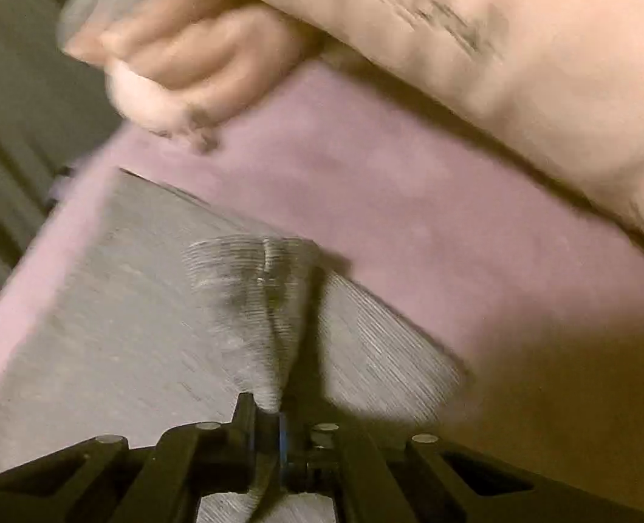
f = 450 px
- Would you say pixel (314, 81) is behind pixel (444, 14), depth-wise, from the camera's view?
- Yes
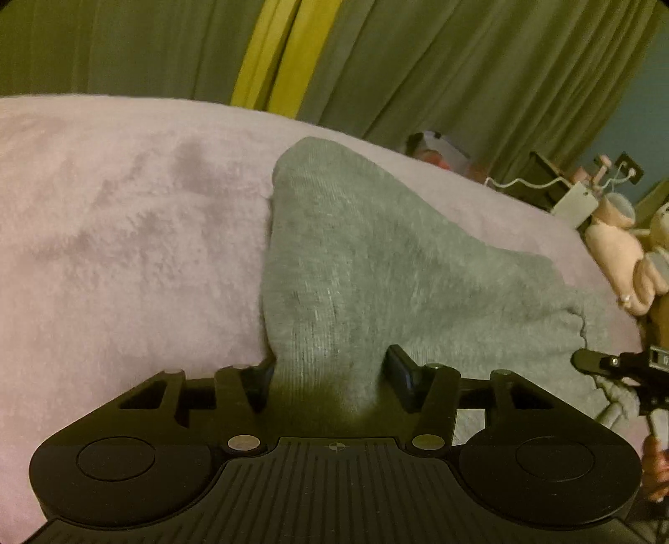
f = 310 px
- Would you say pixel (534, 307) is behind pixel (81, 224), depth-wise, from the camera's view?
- Yes
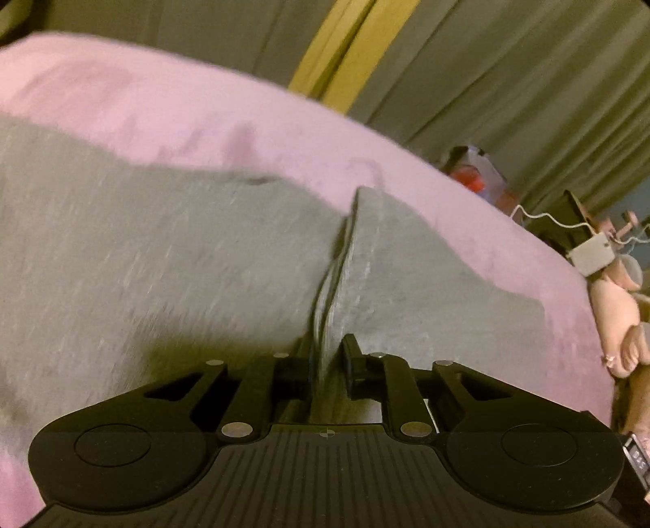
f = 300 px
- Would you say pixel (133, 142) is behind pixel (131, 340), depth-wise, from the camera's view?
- Yes
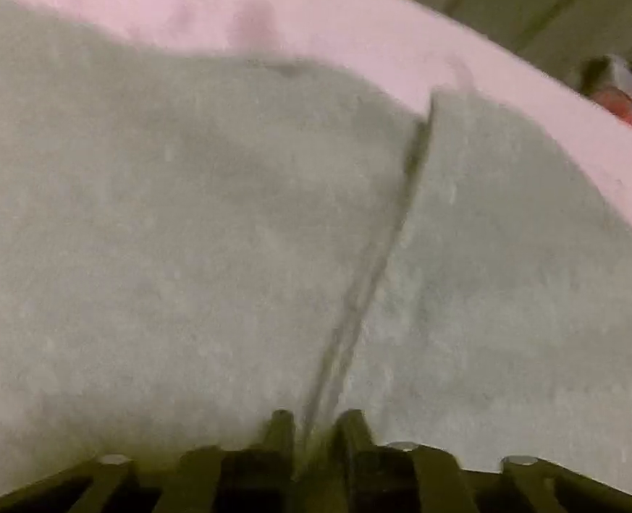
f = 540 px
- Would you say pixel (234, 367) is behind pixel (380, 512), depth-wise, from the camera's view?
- Yes
